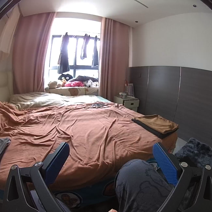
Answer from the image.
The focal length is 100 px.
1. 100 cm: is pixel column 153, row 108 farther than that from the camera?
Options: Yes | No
Yes
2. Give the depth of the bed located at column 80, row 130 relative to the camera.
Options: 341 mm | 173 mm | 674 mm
674 mm
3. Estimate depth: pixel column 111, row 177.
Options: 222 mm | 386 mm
386 mm
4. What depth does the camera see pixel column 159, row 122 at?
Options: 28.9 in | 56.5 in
28.9 in
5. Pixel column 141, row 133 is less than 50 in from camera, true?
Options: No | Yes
Yes
